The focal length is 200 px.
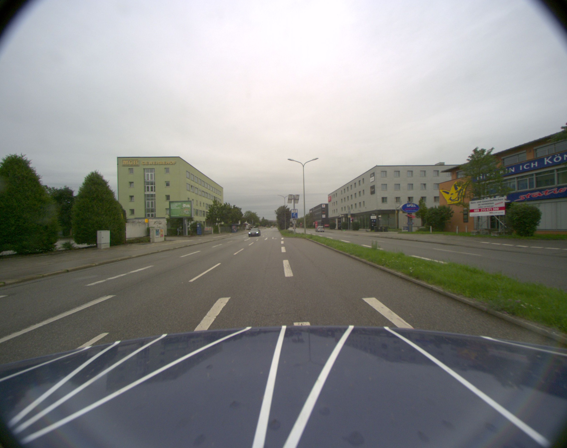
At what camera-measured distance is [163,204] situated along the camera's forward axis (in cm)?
4894

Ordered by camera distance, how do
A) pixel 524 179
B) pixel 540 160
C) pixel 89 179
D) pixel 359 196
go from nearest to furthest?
pixel 89 179 < pixel 540 160 < pixel 524 179 < pixel 359 196

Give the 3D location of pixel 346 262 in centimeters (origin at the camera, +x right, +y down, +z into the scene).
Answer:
(272, 158, 876)

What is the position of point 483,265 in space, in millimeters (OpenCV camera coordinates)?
(8014, 1574, 8001)

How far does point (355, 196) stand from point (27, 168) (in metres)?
61.5

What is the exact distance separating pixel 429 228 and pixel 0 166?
4321cm

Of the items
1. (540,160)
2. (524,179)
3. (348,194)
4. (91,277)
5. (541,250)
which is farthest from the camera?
(348,194)

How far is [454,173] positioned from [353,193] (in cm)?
3063

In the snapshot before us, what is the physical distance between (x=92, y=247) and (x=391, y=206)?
51.7 m

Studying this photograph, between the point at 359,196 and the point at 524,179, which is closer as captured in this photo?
the point at 524,179

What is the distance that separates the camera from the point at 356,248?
11.4 m

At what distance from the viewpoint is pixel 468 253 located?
37.0ft

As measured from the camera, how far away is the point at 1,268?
29.1ft

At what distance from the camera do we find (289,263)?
9.12 metres

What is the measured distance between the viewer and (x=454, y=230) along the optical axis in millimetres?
30140

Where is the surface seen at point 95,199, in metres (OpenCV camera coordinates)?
(-15.21, -2.16, 15.98)

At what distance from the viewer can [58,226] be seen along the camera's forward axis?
42.5 ft

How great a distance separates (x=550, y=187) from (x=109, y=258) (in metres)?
37.7

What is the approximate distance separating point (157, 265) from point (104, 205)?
11.1 meters

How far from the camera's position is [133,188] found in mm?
48107

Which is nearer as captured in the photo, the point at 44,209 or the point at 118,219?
the point at 44,209

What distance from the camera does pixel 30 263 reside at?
10.0 m
